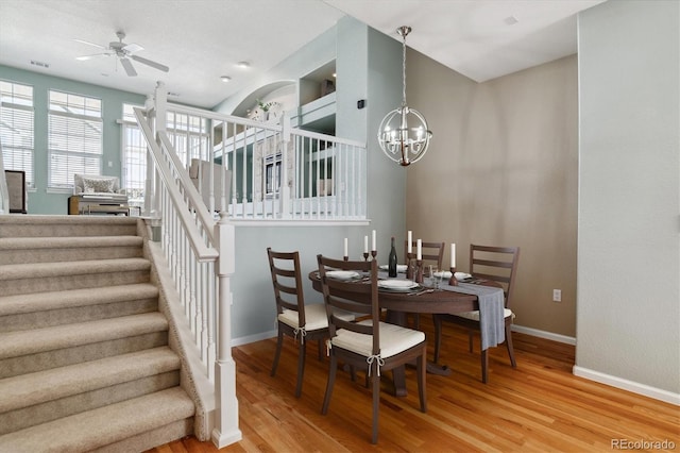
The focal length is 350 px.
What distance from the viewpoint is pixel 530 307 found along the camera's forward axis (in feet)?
12.1

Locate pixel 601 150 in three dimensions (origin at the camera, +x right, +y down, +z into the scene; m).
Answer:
(1.95, -0.57, 2.63)

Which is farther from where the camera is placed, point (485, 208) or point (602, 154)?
point (485, 208)

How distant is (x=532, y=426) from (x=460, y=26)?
305 centimetres

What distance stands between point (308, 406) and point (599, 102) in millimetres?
3012

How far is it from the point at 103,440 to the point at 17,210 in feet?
15.7

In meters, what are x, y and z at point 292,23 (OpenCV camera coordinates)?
(-0.67, -2.87, 5.02)

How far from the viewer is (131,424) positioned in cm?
171

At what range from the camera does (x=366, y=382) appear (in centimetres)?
254

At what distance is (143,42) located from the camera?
5.49 meters

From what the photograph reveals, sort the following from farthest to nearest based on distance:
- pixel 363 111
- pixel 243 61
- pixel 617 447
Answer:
pixel 243 61 > pixel 363 111 > pixel 617 447

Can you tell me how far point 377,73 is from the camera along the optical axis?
178 inches

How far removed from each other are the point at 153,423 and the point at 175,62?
6.26m

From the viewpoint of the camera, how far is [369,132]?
14.5 ft

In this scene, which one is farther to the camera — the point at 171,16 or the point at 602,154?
the point at 171,16

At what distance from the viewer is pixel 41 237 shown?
2578 millimetres

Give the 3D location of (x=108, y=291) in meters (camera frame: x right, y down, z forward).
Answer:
(-1.49, 0.42, 2.28)

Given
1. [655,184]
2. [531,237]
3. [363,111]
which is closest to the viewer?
[655,184]

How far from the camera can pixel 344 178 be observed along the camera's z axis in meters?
4.45

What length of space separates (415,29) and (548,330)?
10.4 ft

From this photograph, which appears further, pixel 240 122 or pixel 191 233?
pixel 240 122

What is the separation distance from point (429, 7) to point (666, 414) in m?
3.24

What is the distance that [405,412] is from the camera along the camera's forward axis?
85.7 inches
